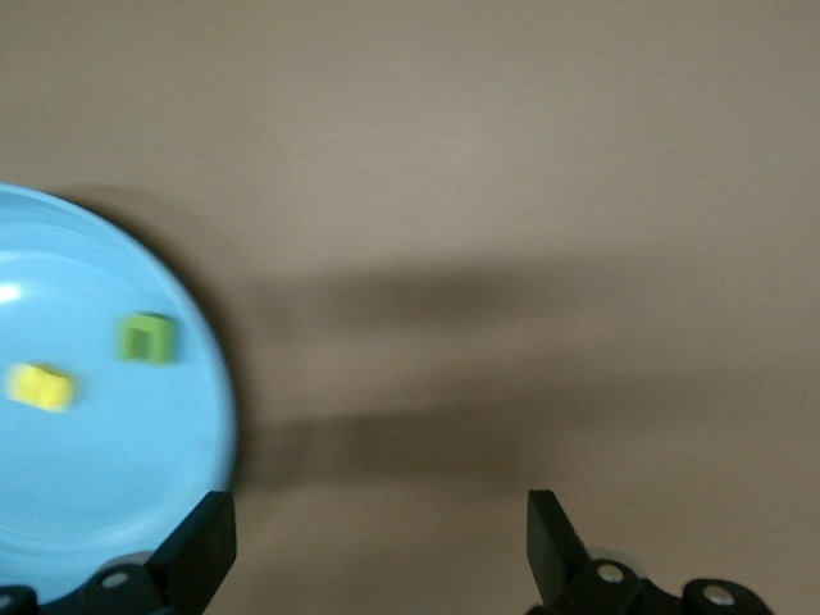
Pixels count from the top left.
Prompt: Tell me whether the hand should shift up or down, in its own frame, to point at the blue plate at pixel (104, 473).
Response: down

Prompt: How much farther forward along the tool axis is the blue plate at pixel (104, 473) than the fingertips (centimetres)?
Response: 7.5 centimetres

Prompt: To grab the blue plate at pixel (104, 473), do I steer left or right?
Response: left

